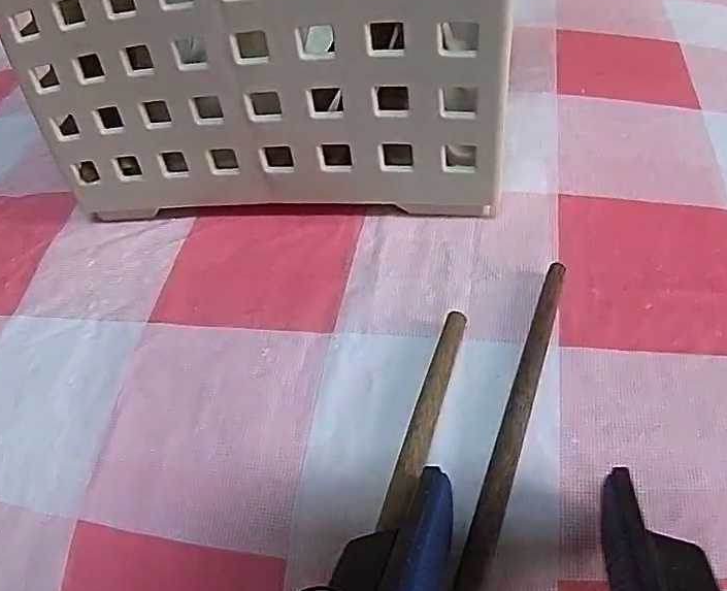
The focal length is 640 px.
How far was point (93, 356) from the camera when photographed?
0.558 ft

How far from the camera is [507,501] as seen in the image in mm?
126

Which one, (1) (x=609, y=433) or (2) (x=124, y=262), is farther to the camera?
(2) (x=124, y=262)

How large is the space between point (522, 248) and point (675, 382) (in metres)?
0.06

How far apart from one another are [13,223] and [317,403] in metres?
0.15

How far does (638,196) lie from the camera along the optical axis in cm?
18.0

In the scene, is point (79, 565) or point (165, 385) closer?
point (79, 565)

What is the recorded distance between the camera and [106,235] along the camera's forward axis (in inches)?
7.98

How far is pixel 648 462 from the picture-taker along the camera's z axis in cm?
12.6

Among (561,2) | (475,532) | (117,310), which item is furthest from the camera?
(561,2)

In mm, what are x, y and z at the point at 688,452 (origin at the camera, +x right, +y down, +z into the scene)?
(71, 35, 126)

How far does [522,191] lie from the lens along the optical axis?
0.613 feet

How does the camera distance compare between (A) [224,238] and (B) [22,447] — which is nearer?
(B) [22,447]

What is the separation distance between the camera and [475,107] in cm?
15.2

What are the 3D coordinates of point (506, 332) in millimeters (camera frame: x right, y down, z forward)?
(35, 9, 154)

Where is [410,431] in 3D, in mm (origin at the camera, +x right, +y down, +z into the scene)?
(10, 30, 138)

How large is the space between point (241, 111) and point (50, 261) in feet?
0.30

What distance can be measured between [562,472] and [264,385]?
0.242ft

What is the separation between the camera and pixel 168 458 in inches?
5.74

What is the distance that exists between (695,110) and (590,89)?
0.04 m

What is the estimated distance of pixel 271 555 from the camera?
0.417 ft

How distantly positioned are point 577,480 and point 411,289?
0.218 ft

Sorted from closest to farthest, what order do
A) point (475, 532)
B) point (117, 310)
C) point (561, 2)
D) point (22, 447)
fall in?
point (475, 532) < point (22, 447) < point (117, 310) < point (561, 2)
